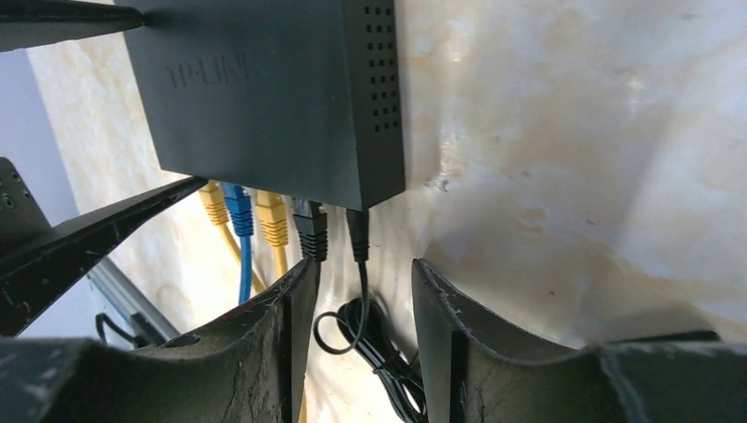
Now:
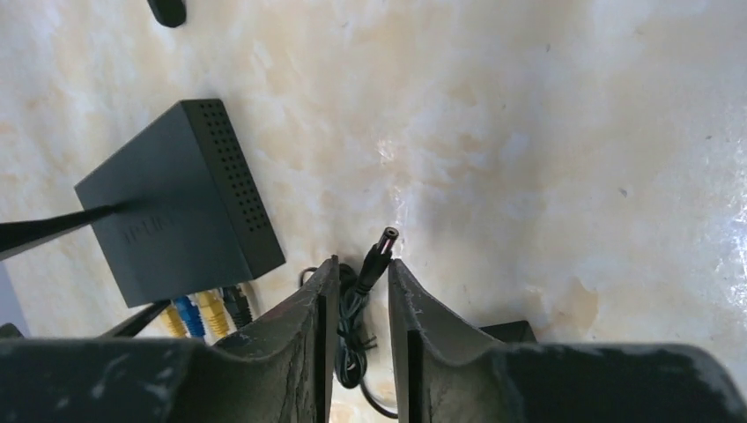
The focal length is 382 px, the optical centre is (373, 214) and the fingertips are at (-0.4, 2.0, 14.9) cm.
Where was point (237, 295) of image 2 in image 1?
[316, 210]
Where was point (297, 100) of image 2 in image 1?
out of view
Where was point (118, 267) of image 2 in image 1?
[153, 111]
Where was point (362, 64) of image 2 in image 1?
out of view
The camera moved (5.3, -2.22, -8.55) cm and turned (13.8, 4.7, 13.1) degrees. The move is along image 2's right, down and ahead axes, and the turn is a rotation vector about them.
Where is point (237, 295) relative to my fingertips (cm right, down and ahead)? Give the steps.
In image 1: (316, 210)
Lens distortion: small
Corrected for the turn = (316, 210) rotated by (-13.8, -4.7, -13.1) degrees = (293, 321)
Parallax in x = 293 - 237 = 56 px
Pixels from centre = 293 - 373 = -80 px
Depth = (focal length · move right - pixels from centre · move ahead) / parallax = (382 · 5.3 - (-80) · (-8.55)) / 56 = (2024.6 - 684) / 56 = 1340.6 / 56 = 23.9 cm
Right of the camera = (x - centre x) · depth / focal length = (237 - 373) · 23.9 / 382 = -8.5 cm
Down from the camera = (y - centre y) · depth / focal length = (295 - 214) · 23.9 / 382 = 5.1 cm
Offset = (right, down, depth) - fingertips = (-8.5, 5.1, 23.9) - (-0.4, 2.0, 14.9) = (-8.1, 3.1, 9.0) cm
Would the fingertips close on that exact spot? no
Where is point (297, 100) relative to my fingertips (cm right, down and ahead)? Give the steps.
In image 1: out of view, so can't triangulate
Depth ≈ 18.5 cm
Right of the camera = (x - centre x) · depth / focal length = (297 - 373) · 18.5 / 382 = -3.7 cm
Down from the camera = (y - centre y) · depth / focal length = (100 - 214) · 18.5 / 382 = -5.5 cm
Offset = (right, down, depth) - fingertips = (-3.7, -5.5, 18.5) - (-0.4, 2.0, 14.9) = (-3.3, -7.5, 3.6) cm
Would the fingertips close on that exact spot? no
